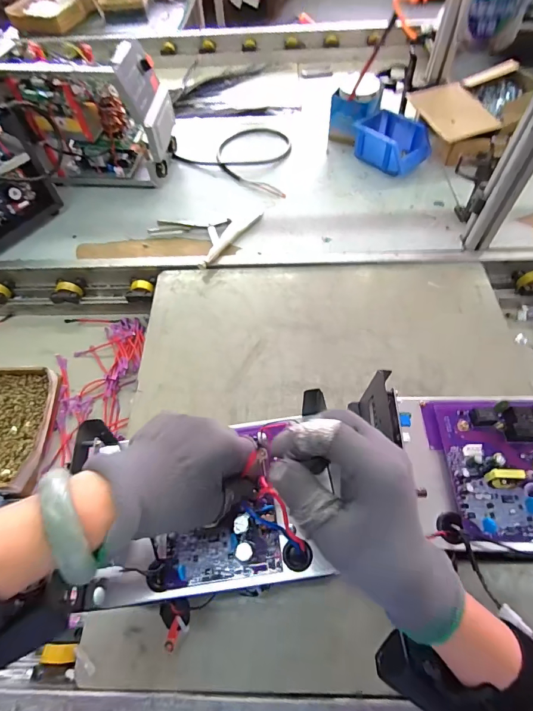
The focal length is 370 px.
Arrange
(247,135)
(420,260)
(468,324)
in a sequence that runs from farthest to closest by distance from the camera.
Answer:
(247,135) → (420,260) → (468,324)

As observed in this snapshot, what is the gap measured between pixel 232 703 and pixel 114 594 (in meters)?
0.176

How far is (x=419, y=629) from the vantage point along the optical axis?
22.3 centimetres

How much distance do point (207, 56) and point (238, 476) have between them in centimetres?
148.7

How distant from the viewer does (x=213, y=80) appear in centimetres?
124.8

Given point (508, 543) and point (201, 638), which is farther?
point (201, 638)

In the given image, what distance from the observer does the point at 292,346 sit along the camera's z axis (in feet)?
1.966

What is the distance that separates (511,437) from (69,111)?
896 millimetres

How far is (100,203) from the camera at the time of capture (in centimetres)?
80.8

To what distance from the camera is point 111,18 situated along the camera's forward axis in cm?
137.0

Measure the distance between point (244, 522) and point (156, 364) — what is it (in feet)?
1.151

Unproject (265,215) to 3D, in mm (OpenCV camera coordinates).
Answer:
(-2, -288, 755)

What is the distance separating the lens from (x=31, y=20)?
1266 mm

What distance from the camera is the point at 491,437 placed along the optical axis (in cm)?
36.5

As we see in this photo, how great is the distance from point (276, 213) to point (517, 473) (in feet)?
2.054

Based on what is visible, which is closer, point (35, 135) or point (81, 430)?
point (81, 430)

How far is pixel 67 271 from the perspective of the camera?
0.721m

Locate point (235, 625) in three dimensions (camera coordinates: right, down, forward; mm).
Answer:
(-35, 298, 405)

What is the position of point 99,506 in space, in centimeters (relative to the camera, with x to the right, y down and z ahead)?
(-10.2, 9.2, 22.4)

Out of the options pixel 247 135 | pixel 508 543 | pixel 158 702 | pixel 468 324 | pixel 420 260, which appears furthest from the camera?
pixel 247 135

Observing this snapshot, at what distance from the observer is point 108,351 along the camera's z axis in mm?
685

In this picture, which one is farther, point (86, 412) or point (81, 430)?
point (86, 412)

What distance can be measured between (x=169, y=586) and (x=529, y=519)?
0.315 metres
